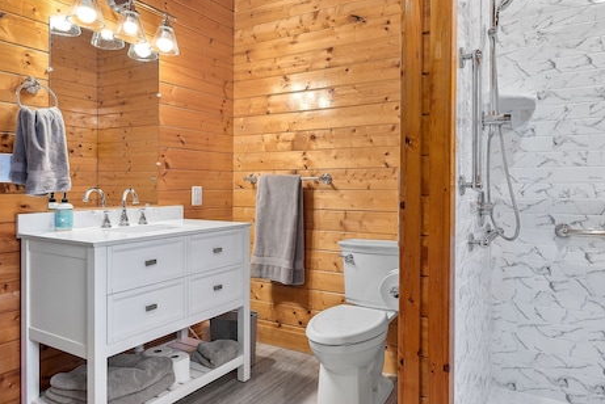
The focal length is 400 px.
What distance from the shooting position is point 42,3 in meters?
2.00

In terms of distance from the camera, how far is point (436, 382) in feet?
4.03

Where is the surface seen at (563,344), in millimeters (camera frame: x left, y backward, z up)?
(-1389, -2064, -755)

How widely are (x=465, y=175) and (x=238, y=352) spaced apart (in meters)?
1.63

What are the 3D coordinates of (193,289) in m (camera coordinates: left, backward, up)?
(0.54, -2.09, -0.43)

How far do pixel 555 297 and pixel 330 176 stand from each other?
1.46 m

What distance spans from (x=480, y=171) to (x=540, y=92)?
708 millimetres

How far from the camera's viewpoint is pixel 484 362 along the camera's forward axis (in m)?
2.06

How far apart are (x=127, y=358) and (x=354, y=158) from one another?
65.6 inches

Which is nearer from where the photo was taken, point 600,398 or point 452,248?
point 452,248

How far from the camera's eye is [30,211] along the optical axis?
1993 millimetres

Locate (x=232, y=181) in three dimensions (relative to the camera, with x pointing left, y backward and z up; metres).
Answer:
(0.51, -3.08, 0.16)

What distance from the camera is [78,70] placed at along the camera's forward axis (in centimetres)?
220

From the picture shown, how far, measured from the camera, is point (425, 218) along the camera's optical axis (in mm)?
1252

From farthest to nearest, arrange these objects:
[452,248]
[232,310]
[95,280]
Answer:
[232,310], [95,280], [452,248]

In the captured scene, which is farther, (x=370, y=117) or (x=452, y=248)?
(x=370, y=117)

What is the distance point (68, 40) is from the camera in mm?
2127

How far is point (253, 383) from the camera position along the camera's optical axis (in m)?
2.36

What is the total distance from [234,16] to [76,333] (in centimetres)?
236

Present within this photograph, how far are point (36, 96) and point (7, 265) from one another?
0.79 metres

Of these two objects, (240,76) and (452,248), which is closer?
(452,248)

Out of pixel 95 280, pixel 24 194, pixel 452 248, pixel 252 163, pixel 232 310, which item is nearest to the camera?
pixel 452 248

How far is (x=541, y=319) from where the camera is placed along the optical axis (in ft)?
6.96
